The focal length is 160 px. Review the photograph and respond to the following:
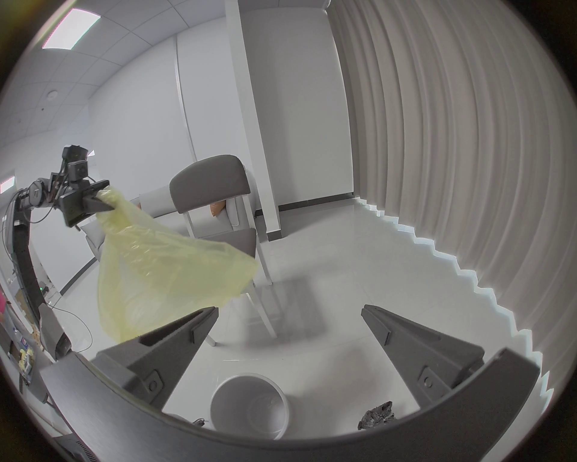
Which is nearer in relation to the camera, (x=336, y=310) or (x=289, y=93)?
(x=336, y=310)

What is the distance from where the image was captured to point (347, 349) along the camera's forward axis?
543mm

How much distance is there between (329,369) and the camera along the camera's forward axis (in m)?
0.483

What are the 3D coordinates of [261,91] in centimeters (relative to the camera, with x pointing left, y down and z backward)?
(32.9, -168.2, -148.2)

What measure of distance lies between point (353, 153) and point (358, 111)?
0.552 m

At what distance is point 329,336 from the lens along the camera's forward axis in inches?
24.25

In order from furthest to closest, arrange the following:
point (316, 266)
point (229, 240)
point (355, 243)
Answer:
1. point (355, 243)
2. point (316, 266)
3. point (229, 240)

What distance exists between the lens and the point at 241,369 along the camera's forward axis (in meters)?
0.526

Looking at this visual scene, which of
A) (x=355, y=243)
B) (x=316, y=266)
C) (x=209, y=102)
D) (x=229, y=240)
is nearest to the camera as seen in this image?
(x=229, y=240)

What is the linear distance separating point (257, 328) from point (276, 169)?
176.4 cm

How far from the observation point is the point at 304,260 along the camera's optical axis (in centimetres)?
115.1

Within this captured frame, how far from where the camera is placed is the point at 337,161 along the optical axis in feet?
6.321

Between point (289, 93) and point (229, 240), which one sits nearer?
point (229, 240)

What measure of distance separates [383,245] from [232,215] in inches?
50.01

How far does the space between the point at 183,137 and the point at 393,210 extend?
2646 millimetres

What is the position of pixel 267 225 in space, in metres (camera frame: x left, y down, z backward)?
(0.193, -0.052, -1.448)

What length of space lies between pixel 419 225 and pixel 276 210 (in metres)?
1.267

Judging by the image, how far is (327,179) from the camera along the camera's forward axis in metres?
2.022

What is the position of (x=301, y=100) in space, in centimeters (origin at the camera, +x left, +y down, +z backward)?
(-16.3, -159.5, -157.1)

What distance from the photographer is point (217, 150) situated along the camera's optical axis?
1.764 meters

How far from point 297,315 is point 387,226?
120.2 centimetres

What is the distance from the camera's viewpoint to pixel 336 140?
5.931ft

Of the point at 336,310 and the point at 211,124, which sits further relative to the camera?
the point at 211,124
